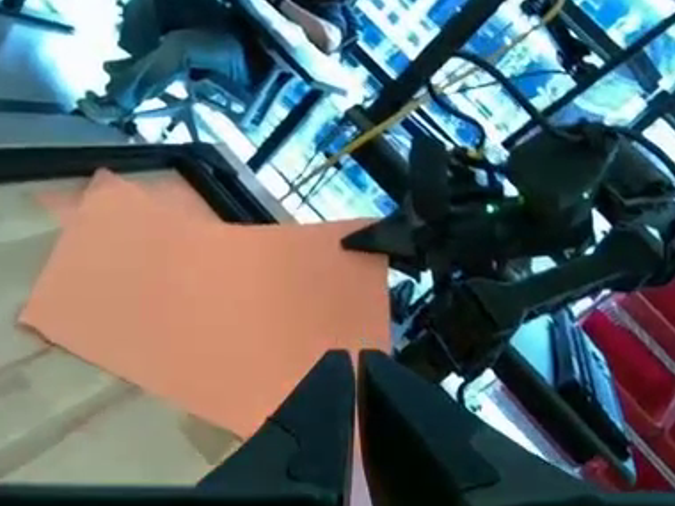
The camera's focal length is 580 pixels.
1. Is the distance from the camera to pixel 130,316 greater than the distance to pixel 240,64?
A: No
B: Yes
A: No
2. the depth at pixel 246,130?
A: 1.3 m
B: 2.6 m
C: 5.3 m
D: 10.8 m
B: 2.6 m
3. Does pixel 142,68 appear deeper in the image than pixel 118,435?
A: Yes
B: No
A: Yes
4. Can you tell if pixel 91,400 is more than 0.56 m away from the camera?
A: Yes
B: No
B: No
